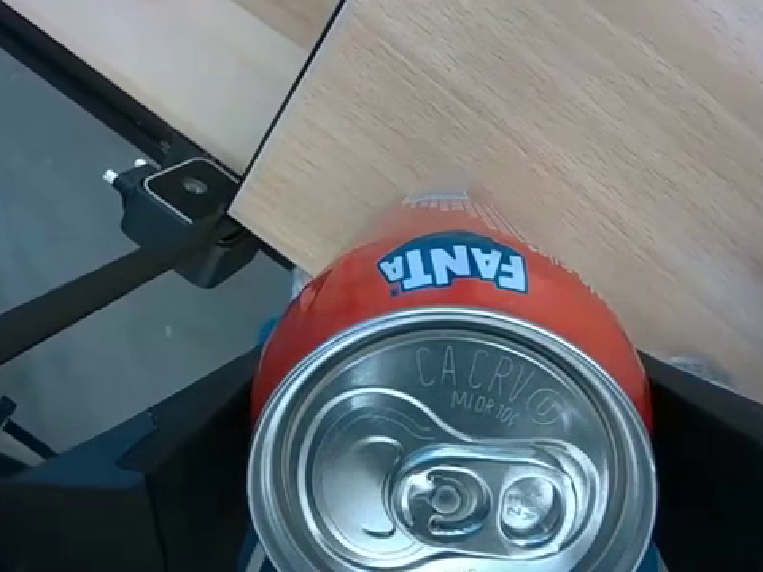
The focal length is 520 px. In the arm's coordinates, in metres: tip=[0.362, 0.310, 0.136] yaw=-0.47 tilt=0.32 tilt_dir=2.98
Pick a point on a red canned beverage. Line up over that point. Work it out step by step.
Red canned beverage: pixel (452, 413)
Going straight down, the gripper lands at: (450, 375)
Error right in the image ≈ 0.007 m
Error up in the image ≈ 0.018 m, ignoring height (the point only appears below the landing spot because of the viewpoint)
Image right, in the arm's axes = (cos(yaw), sin(yaw)) = (cos(-0.47), sin(-0.47)) = (0.892, -0.453)
Image up, in the arm's axes = (-sin(yaw), cos(yaw)) = (0.453, 0.892)
Move = error right × image right + error up × image up = 0.007 × (0.892, -0.453) + 0.018 × (0.453, 0.892) = (0.014, 0.013) m
New position = tip + move = (0.362, 0.310) + (0.014, 0.013) = (0.376, 0.323) m
Distance to move = √(0.014² + 0.013²) = 0.019 m
Already lined up (within 0.02 m)? 0.019 < 0.02, so yes
